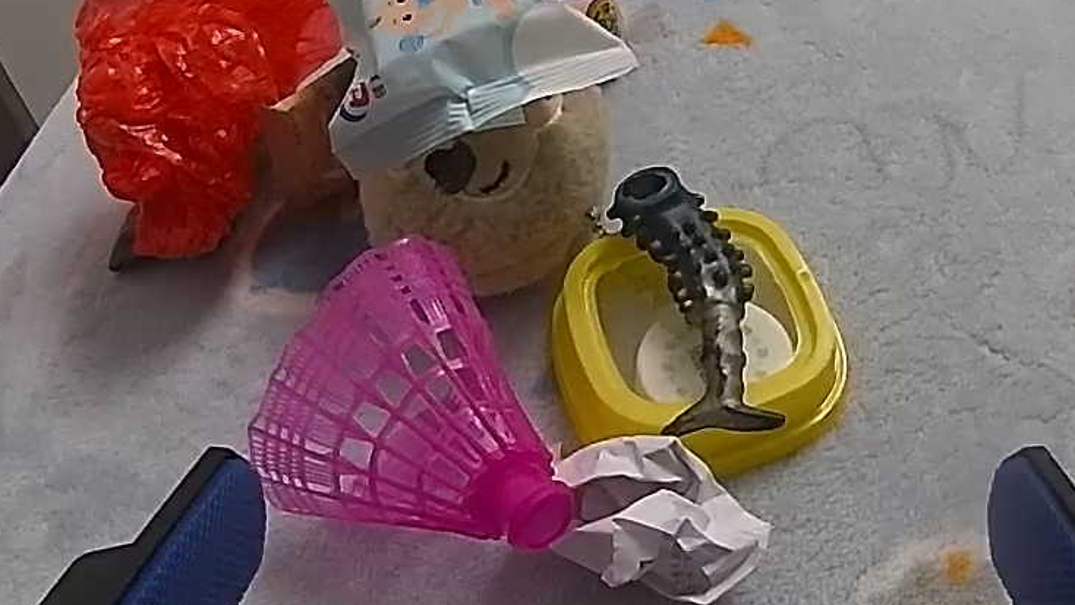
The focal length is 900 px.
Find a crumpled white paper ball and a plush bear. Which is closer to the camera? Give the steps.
Crumpled white paper ball: pixel (658, 533), depth ≈ 16.3 cm
Plush bear: pixel (500, 185), depth ≈ 22.2 cm
Comparison: 16.3 < 22.2
Closer to the camera: crumpled white paper ball
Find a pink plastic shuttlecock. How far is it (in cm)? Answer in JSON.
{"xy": [396, 403], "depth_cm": 17.3}
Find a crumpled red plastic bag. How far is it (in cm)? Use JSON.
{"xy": [189, 97], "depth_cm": 22.5}
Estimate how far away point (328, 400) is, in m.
0.178
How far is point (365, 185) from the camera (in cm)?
22.8
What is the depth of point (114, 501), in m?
0.207
